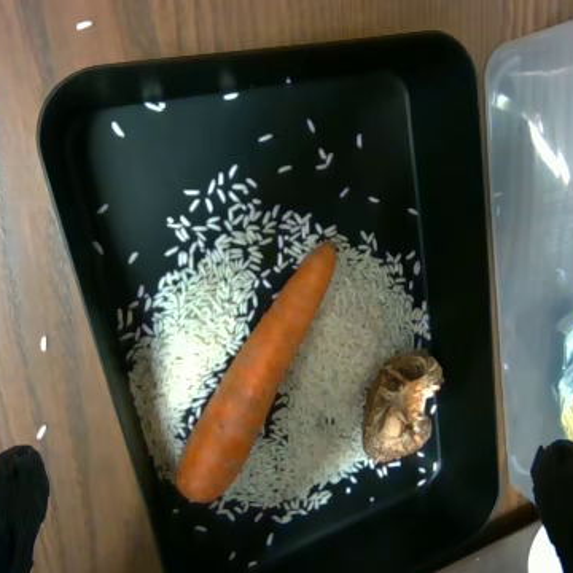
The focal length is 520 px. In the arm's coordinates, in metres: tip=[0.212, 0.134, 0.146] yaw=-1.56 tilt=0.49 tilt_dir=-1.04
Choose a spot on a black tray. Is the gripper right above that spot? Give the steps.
Black tray: pixel (83, 191)
Going straight down, the gripper lands at: (145, 296)
Error right in the picture: about -0.022 m
Error up in the picture: about 0.046 m
Picture right, in the arm's axes = (cos(yaw), sin(yaw)) = (cos(-1.56), sin(-1.56)) = (0.011, -1.000)
Picture up, in the arm's axes = (-sin(yaw), cos(yaw)) = (1.000, 0.011)
Move = error right * picture right + error up * picture up = -0.022 * (0.011, -1.000) + 0.046 * (1.000, 0.011) = (0.046, 0.023) m
Goal = tip + move = (0.212, 0.134) + (0.046, 0.023) = (0.258, 0.157) m
Distance to move = sqrt(0.046^2 + 0.023^2) = 0.051 m
Lined up (within 0.02 m)? 0.051 >= 0.02, so no
